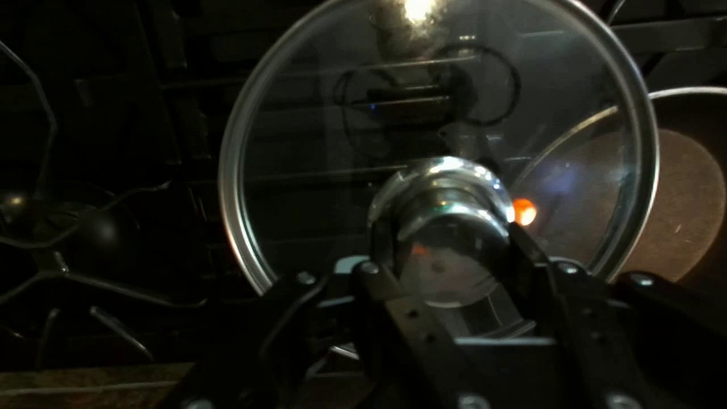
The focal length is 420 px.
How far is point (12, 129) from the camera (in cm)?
30.5
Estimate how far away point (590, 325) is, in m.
0.093
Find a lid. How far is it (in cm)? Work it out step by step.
Location: (483, 98)
Edges: (221, 150), (654, 127)
Apparent span = √((654 - 221)² + (150 - 127)²) = 434 px
Real span ≈ 17.8 cm
Depth = focal length · real span / apparent span = 420 · 17.8 / 434 = 17.2 cm
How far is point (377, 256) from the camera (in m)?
0.137
